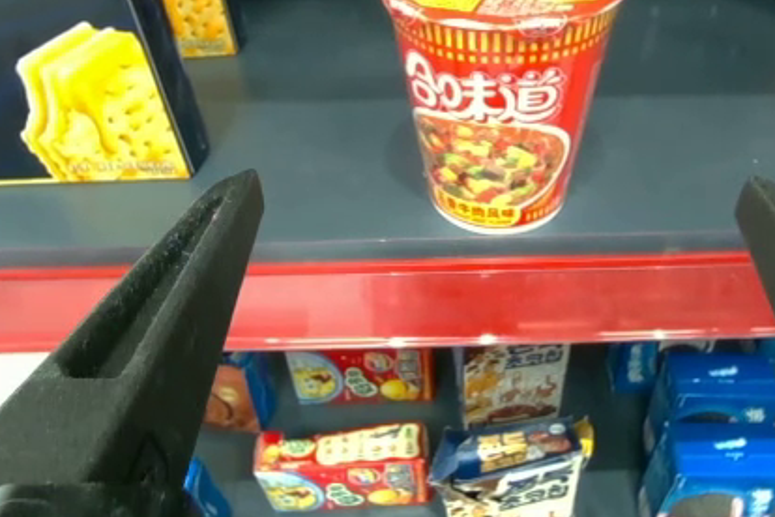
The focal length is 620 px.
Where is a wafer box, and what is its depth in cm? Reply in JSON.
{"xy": [21, 83], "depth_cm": 25.3}
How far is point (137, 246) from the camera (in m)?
0.253
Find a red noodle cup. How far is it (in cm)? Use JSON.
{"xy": [502, 2], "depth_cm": 19.9}
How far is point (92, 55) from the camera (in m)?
0.247
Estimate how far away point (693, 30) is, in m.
0.403
